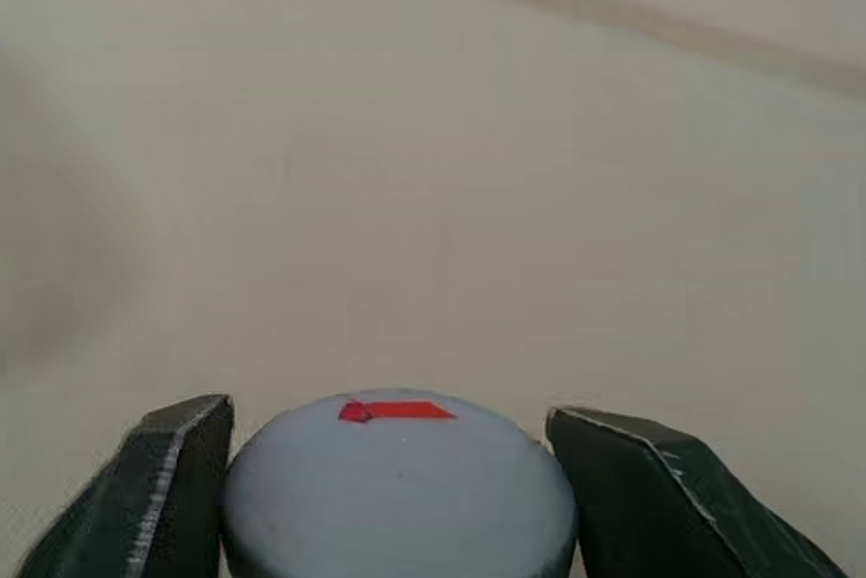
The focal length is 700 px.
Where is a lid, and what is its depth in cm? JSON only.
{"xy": [398, 520], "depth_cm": 7.9}
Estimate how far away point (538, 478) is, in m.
0.089
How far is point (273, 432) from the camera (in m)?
0.095
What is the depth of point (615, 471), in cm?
8.0
